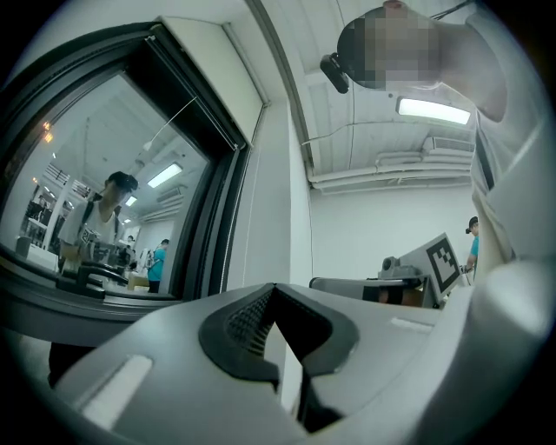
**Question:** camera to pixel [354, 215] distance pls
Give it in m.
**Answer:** 1.930

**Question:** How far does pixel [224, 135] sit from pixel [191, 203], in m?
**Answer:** 0.364

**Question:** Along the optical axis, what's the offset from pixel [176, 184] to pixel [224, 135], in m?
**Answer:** -1.905

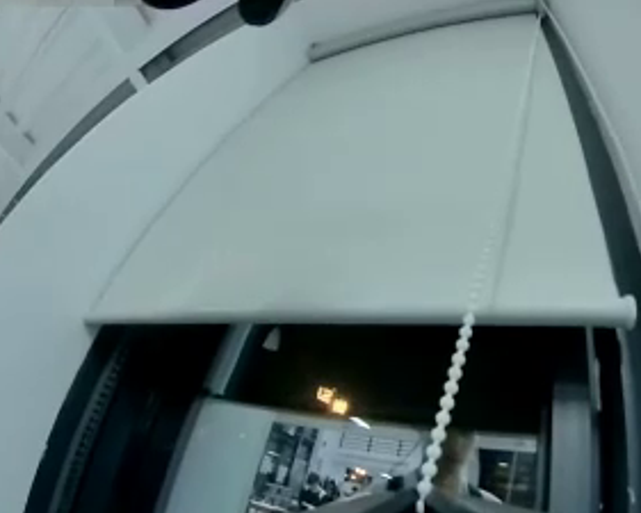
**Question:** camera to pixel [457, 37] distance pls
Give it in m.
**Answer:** 0.789

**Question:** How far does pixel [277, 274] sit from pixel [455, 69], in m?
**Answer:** 0.539

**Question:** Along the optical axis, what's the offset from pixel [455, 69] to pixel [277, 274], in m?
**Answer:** -0.239

